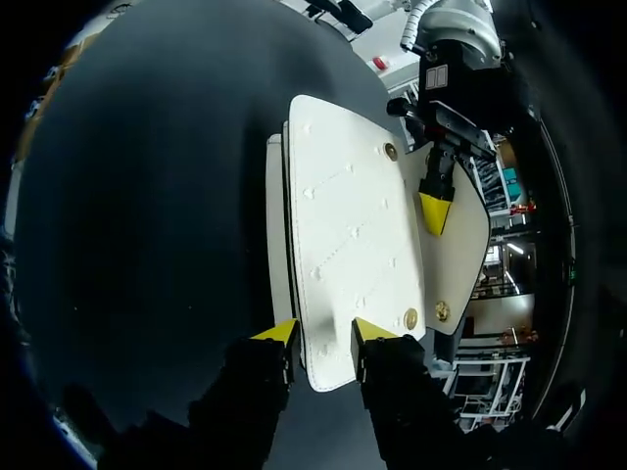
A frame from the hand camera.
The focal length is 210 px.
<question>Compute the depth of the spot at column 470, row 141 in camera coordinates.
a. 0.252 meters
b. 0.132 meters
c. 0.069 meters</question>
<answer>b.</answer>
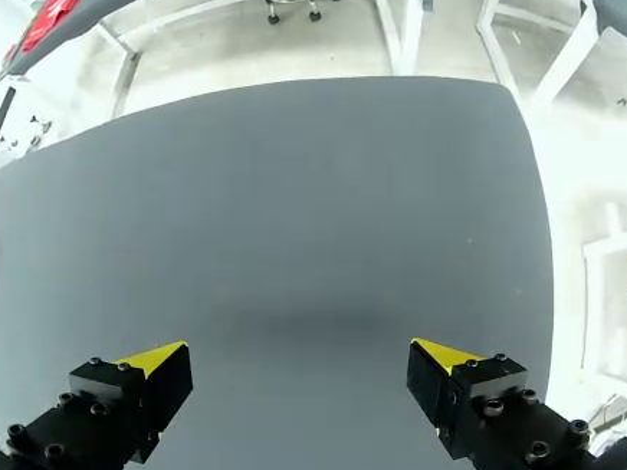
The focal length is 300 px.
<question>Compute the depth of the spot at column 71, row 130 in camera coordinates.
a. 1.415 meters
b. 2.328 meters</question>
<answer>a.</answer>
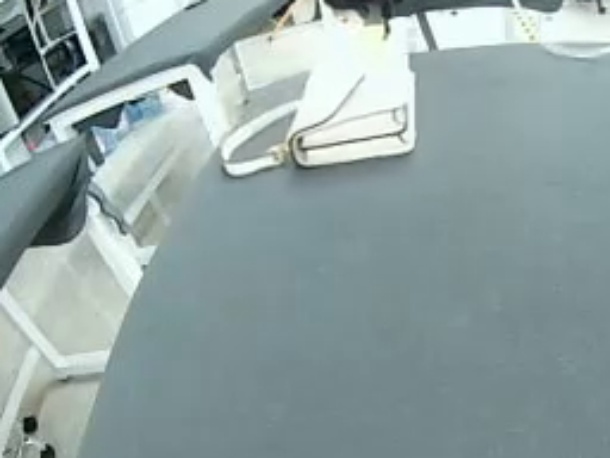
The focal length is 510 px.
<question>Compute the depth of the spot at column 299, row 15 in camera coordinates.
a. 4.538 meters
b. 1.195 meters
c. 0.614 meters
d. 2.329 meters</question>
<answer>a.</answer>
